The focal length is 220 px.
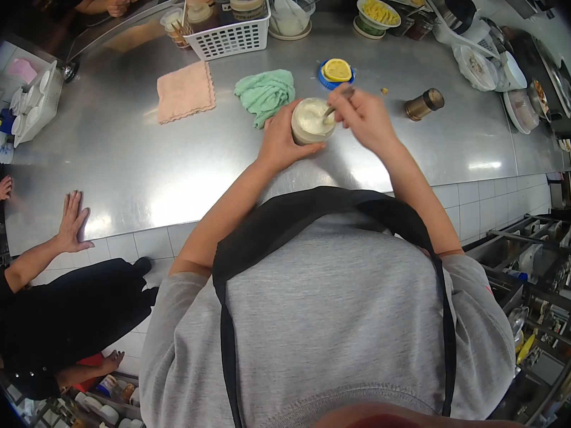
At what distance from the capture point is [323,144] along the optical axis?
14.25 inches

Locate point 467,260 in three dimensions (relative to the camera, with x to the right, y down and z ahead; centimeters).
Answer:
(24.8, 6.3, 21.8)

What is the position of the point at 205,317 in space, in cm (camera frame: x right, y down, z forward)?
(-6.5, 8.2, 15.3)

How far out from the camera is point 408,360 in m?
0.115

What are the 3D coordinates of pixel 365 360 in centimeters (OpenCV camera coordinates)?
(5.7, 10.6, 12.5)

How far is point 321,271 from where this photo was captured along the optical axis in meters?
0.172

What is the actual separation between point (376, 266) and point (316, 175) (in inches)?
10.64

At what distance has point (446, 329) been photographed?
0.122 meters

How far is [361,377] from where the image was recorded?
11.6 centimetres

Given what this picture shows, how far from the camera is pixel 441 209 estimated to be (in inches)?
10.27

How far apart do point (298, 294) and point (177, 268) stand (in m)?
0.204

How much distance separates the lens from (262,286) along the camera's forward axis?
0.163 metres

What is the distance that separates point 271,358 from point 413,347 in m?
0.107

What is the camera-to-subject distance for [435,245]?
244 mm

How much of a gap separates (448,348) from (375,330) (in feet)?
0.221

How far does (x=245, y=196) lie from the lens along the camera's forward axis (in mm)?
341
